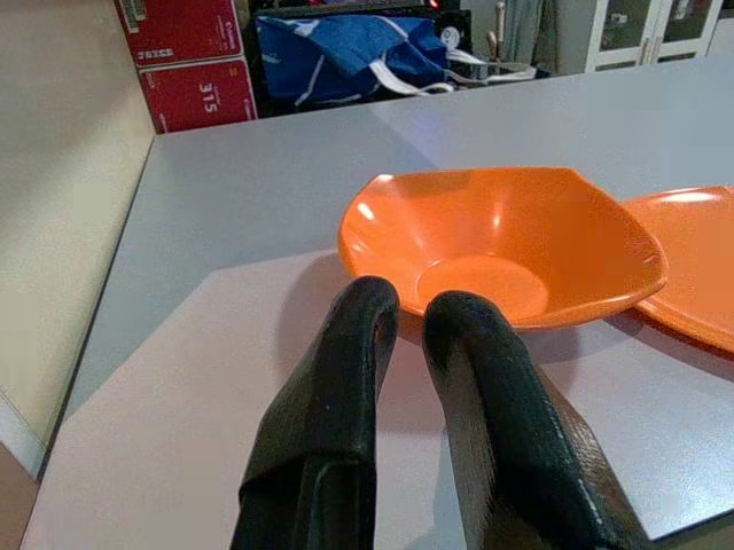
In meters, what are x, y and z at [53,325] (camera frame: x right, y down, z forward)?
(-0.195, 0.029, 0.282)

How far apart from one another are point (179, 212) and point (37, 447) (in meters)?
0.28

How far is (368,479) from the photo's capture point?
0.06 m

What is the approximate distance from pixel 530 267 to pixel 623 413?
124mm

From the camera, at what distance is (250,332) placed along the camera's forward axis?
30.7cm

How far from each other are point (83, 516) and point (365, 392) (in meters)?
0.21

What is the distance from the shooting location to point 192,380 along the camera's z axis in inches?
10.80

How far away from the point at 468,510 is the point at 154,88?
787 millimetres

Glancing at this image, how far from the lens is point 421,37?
90.5 cm

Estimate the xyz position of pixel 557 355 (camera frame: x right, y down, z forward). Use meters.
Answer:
(0.108, 0.045, 0.272)

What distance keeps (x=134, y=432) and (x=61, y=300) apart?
11.6 centimetres

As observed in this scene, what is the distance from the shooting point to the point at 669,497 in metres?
0.20

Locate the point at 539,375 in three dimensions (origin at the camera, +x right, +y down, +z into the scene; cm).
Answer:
(2.5, 1.5, 7.1)

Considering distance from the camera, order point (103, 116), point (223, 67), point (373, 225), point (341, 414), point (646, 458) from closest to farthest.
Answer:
point (341, 414)
point (646, 458)
point (373, 225)
point (103, 116)
point (223, 67)

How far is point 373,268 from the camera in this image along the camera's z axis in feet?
0.98

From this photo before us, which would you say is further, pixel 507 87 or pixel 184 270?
pixel 507 87

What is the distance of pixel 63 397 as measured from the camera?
27.5 centimetres

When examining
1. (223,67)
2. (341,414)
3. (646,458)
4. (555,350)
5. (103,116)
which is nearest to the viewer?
(341,414)

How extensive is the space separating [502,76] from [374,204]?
0.71m

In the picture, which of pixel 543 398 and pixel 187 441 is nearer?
pixel 543 398

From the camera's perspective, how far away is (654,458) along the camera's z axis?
21.5 cm

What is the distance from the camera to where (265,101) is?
86.0cm

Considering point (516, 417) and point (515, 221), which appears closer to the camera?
point (516, 417)
